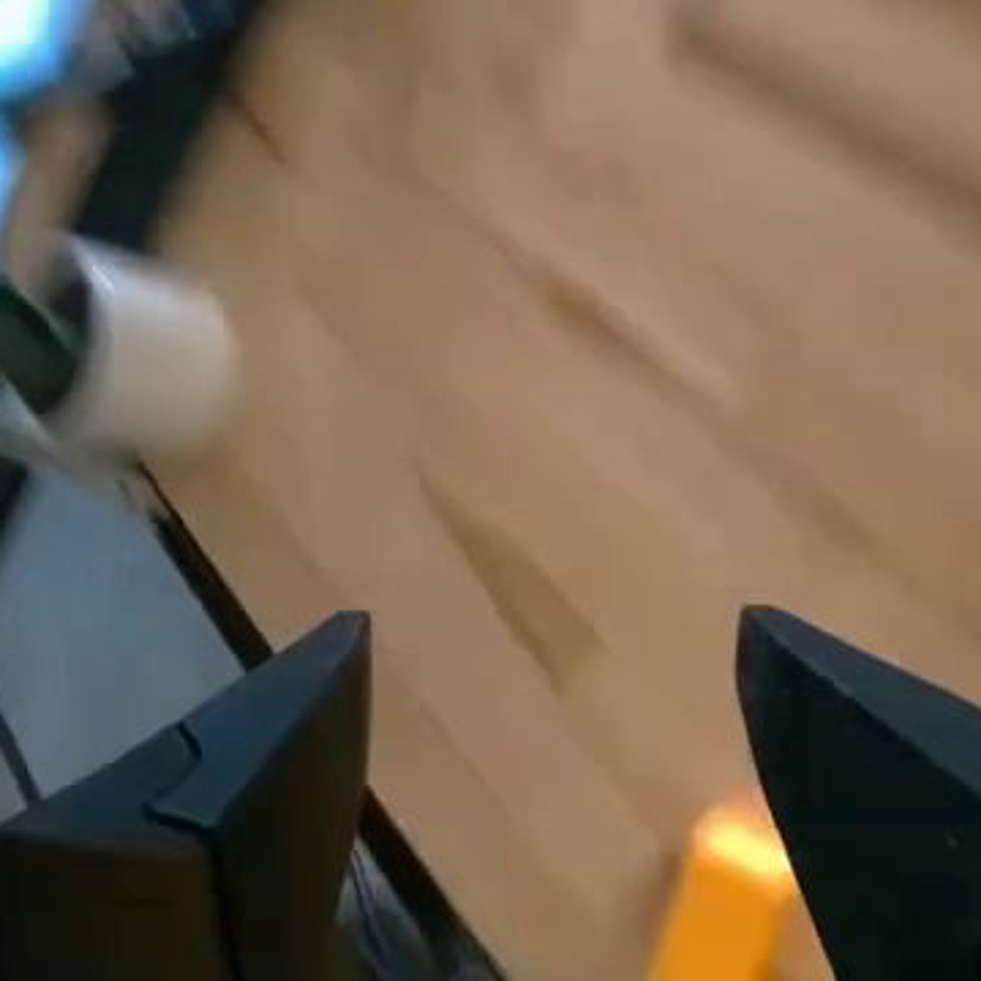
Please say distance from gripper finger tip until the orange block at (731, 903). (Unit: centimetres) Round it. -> 22
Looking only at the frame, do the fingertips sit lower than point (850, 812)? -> no
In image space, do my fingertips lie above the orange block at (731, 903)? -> yes
